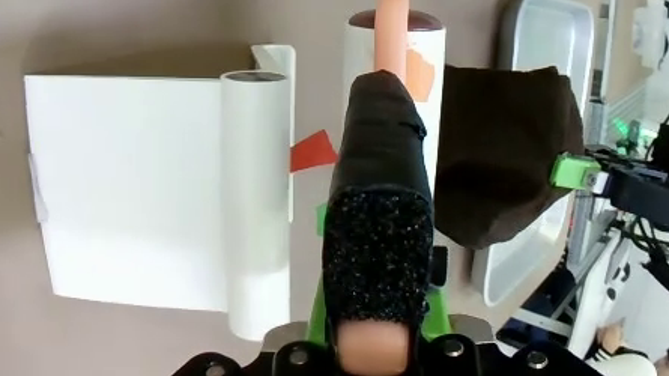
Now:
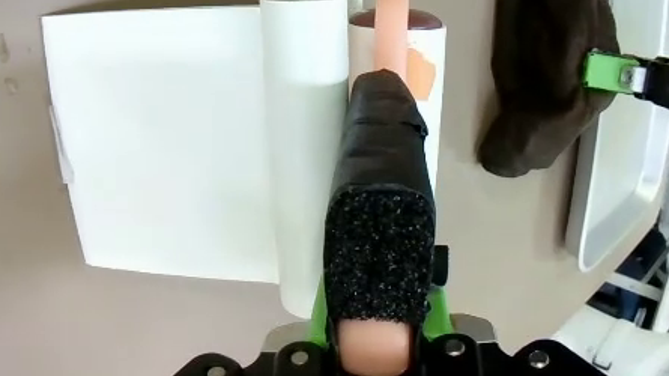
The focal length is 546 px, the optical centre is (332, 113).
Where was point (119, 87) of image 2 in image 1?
[94, 142]
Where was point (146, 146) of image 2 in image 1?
[115, 193]
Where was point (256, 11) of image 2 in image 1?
[217, 85]
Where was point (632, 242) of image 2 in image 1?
[537, 279]
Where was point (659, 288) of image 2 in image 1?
[568, 323]
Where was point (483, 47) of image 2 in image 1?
hidden
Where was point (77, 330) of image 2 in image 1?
[42, 353]
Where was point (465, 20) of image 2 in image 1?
hidden
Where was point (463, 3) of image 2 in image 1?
hidden
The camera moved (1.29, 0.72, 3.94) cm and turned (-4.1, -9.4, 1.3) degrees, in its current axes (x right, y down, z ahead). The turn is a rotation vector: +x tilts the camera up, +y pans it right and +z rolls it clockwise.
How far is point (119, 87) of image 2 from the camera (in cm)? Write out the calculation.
In image 1: (94, 142)
Lens distortion: too large to triangulate
Depth by eye ≈ 17.9 cm
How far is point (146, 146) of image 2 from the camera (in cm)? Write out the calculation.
In image 1: (115, 193)
Lens distortion: too large to triangulate
Depth by eye ≈ 18.4 cm
